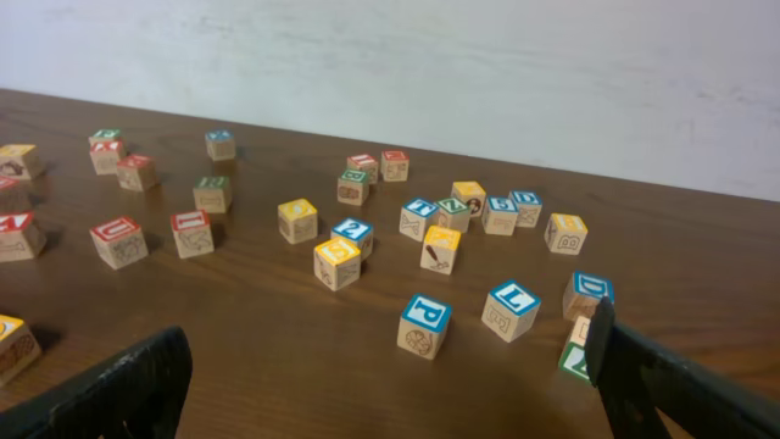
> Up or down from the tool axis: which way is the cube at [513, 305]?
Down.
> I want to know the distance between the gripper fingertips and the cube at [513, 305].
23.0 cm.
